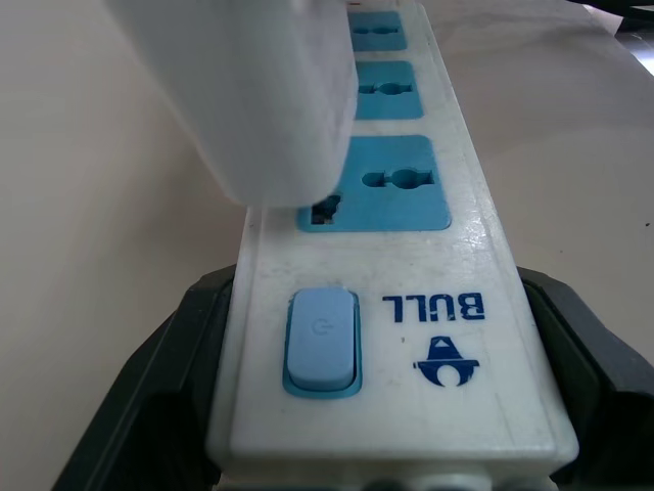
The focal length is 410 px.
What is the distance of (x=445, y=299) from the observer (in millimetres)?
71

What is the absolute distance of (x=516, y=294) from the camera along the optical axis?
0.071 metres

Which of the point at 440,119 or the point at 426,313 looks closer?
the point at 426,313

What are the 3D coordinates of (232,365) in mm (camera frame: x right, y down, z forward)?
(-15, 19, 65)

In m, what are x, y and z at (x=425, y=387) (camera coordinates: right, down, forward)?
(0.015, 0.022, 0.063)

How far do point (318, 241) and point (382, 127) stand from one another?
39mm

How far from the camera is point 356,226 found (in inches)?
3.21

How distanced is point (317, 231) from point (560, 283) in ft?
0.159

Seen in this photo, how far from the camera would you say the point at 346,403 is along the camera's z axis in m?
0.061

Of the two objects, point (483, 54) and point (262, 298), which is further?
point (483, 54)

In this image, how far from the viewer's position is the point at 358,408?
0.200 ft

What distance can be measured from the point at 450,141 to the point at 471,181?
1.4cm

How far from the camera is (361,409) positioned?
61mm

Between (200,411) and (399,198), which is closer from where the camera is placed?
(200,411)

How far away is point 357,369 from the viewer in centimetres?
6.4

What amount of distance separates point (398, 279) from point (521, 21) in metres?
0.209

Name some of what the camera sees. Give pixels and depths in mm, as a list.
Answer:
- blue switch (320,341): 65 mm
- charger (255,92): 56 mm

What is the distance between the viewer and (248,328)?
69 millimetres
